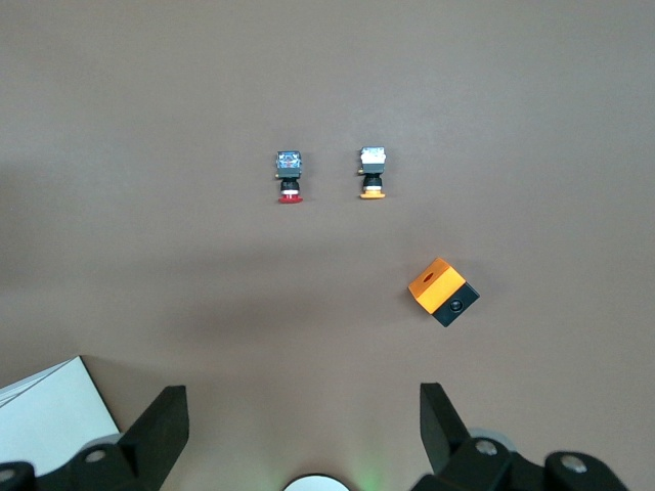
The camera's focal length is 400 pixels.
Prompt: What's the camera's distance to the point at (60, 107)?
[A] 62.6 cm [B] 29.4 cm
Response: [A]

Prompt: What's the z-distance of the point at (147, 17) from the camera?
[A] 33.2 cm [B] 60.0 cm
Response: [B]

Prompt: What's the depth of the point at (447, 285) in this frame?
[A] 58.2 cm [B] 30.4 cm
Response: [A]

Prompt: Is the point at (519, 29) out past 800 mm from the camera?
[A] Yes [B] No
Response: [B]

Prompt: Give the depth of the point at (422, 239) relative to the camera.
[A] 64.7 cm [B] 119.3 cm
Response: [A]

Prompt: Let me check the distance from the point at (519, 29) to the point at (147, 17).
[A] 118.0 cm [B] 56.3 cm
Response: [B]

